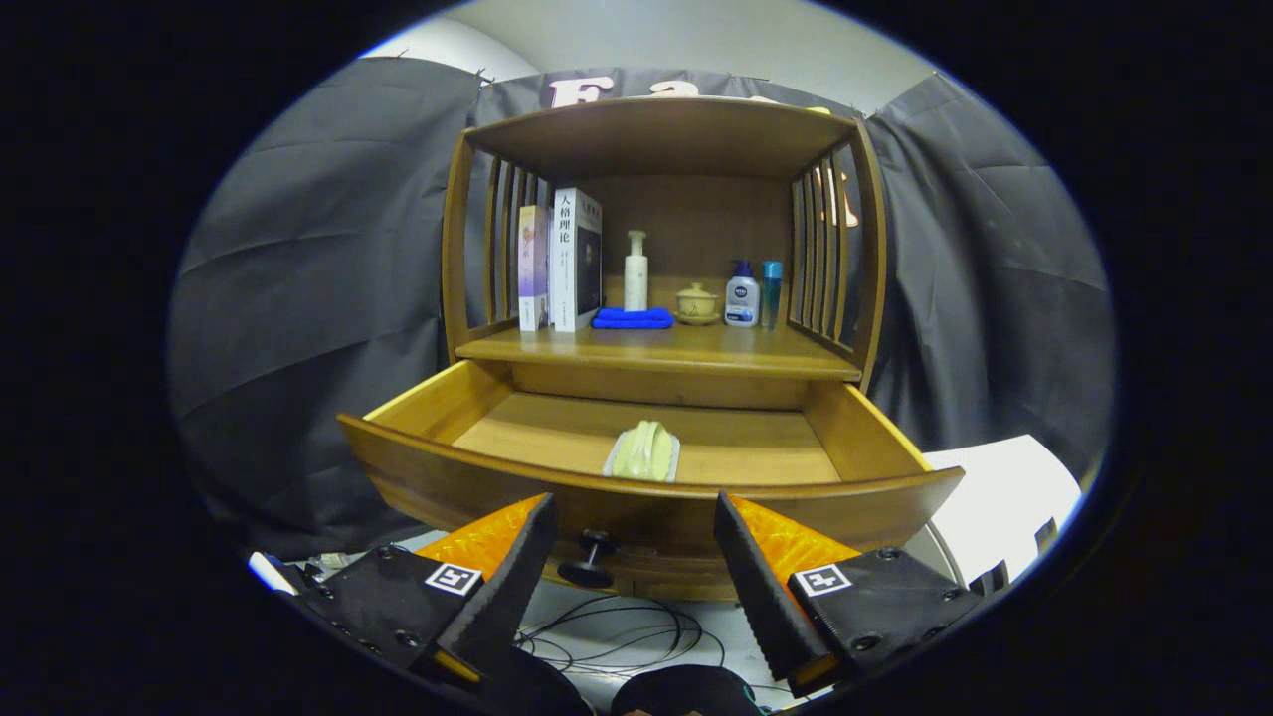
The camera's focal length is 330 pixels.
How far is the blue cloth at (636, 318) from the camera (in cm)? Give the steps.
Actual size ~ 13.1 cm
Opposite edges: (594, 318), (672, 318)
Apparent size = 672 - 594 = 78 px
Depth = focal length * actual size / apparent size = 330 * 13.1 / 78 = 55.4 cm
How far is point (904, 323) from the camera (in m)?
0.79
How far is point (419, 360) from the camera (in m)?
0.79
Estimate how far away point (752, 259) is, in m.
0.61
